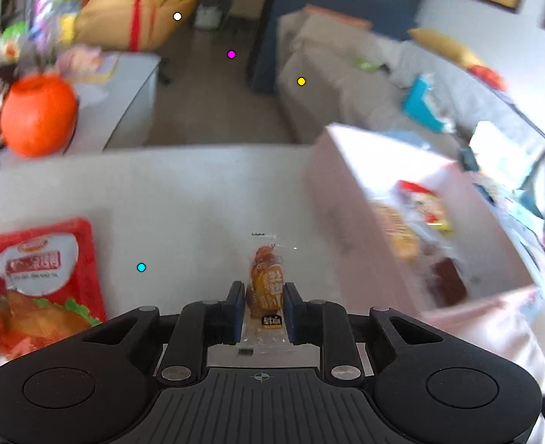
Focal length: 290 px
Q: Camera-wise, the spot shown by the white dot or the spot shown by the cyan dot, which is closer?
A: the spot shown by the cyan dot
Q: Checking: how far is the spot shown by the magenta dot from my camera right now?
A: 2.355 m
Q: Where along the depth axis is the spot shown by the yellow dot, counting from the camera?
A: 1.253 m
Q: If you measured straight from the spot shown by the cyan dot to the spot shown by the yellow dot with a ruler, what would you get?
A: 1.301 m
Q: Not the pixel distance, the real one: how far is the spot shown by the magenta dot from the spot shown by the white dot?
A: 1.170 m
